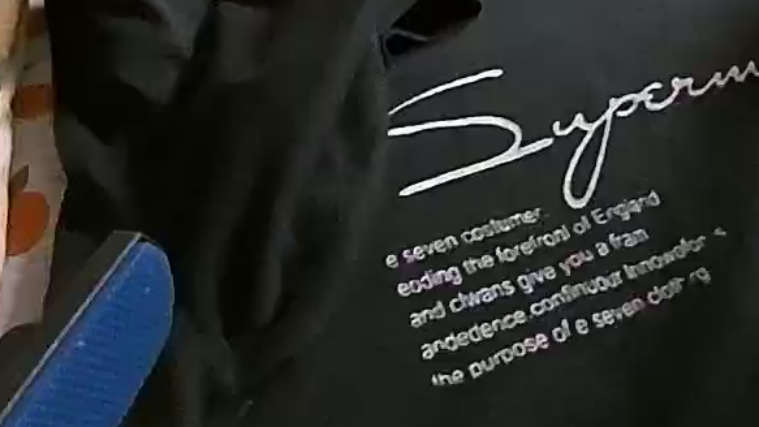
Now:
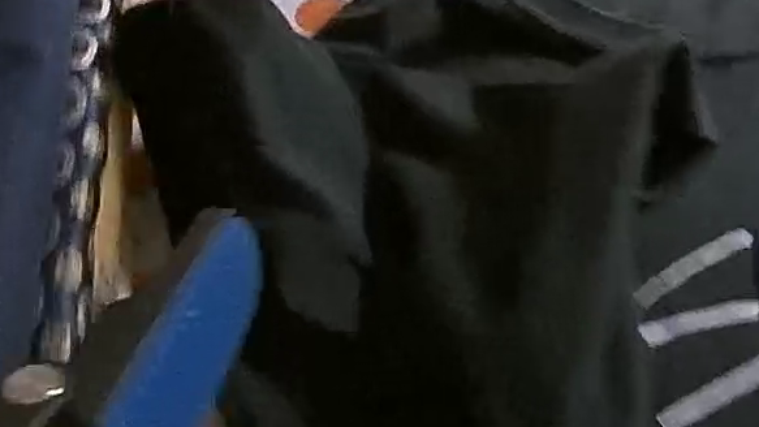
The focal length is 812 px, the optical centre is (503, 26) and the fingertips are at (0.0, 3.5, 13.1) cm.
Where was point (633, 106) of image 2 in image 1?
out of view
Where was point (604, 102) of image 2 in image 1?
out of view
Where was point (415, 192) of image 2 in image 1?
[232, 19]
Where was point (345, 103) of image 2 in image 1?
out of view
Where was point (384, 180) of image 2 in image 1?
[213, 17]
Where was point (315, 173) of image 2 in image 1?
out of view
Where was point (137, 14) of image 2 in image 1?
out of view
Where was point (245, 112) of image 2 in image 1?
out of view
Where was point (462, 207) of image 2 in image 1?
[263, 31]
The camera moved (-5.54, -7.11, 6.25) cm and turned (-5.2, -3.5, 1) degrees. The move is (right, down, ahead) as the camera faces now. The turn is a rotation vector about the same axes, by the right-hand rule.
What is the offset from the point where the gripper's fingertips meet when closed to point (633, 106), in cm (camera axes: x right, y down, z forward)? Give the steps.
Same point in image 1: out of view, so can't triangulate
Depth by eye ≈ 20.8 cm
Right of the camera = (x - centre x) · depth / focal length = (633 - 503) · 20.8 / 812 = 3.3 cm
Down from the camera = (y - centre y) · depth / focal length = (106 - 26) · 20.8 / 812 = 2.0 cm
Offset = (right, down, depth) - fingertips = (3.3, 2.0, 20.8) - (0.0, 3.5, 13.1) = (3.3, -1.5, 7.7) cm
Between the fingers? no
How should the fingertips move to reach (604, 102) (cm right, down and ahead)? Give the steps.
Same point in image 1: out of view, so can't triangulate
Depth by eye ≈ 21.1 cm
Right of the camera = (x - centre x) · depth / focal length = (604 - 503) · 21.1 / 812 = 2.6 cm
Down from the camera = (y - centre y) · depth / focal length = (102 - 26) · 21.1 / 812 = 2.0 cm
Offset = (right, down, depth) - fingertips = (2.6, 2.0, 21.1) - (0.0, 3.5, 13.1) = (2.6, -1.5, 8.0) cm
Between the fingers? no
